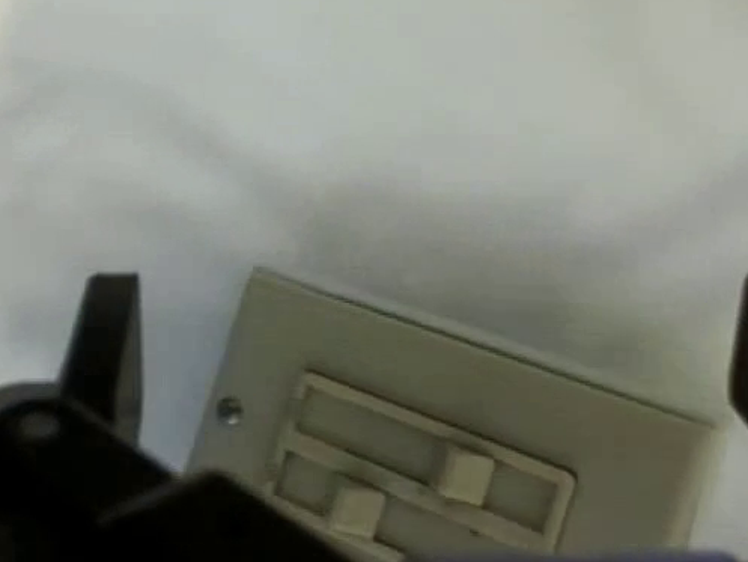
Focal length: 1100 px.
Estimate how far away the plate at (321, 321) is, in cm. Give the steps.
Actual size ≈ 11.2 cm
Edges: (214, 381), (686, 537)
Apparent size = √((686 - 214)² + (537 - 381)²) = 497 px
Distance = focal length · actual size / apparent size = 1100 · 11.2 / 497 = 24.8 cm
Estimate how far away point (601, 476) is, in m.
0.237
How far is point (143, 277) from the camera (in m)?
0.329
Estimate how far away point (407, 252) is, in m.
0.297
